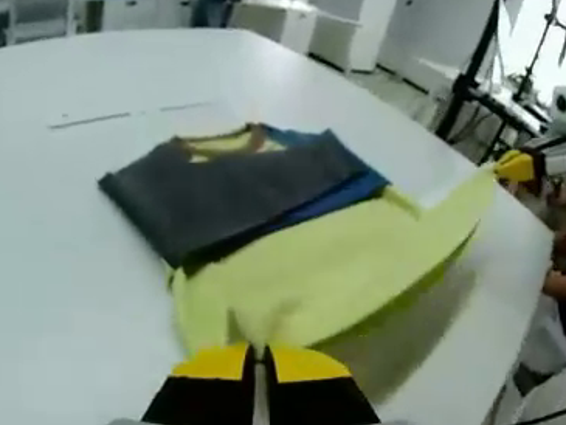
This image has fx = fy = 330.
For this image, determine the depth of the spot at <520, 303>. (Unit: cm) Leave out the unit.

33.9

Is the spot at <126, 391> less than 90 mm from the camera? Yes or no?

no

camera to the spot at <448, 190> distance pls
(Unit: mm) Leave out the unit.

506

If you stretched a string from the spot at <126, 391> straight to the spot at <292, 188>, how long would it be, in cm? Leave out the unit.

27.6

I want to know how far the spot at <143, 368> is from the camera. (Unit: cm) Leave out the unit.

19.7

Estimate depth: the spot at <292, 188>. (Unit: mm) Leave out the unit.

383

